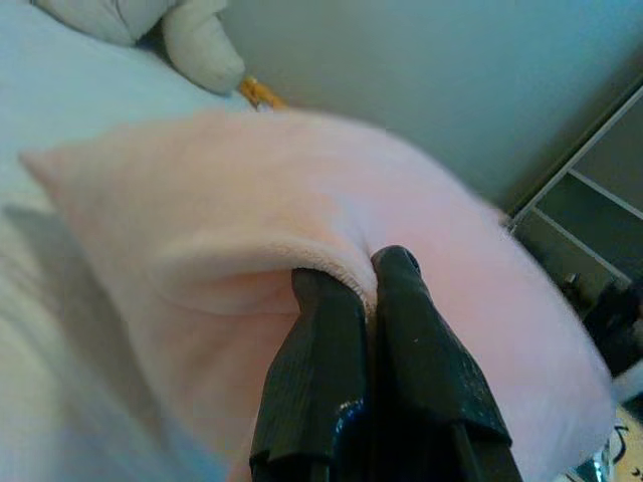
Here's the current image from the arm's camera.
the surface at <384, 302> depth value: 3.0 in.
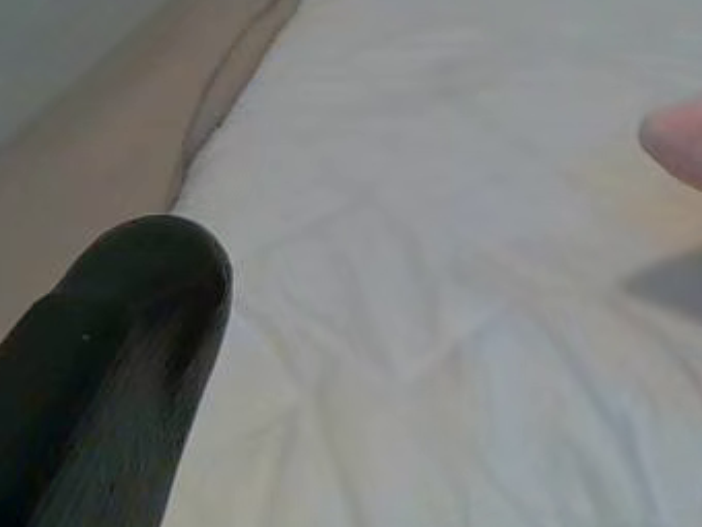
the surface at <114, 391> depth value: 2.9 in.
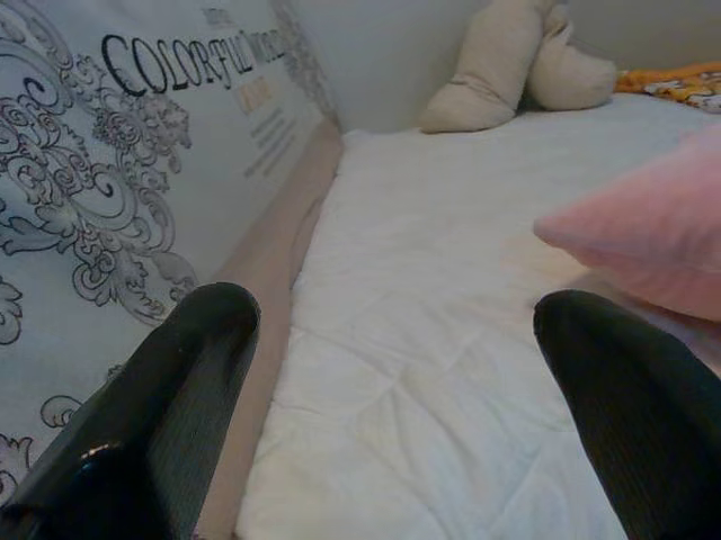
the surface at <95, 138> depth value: 15.6 in.
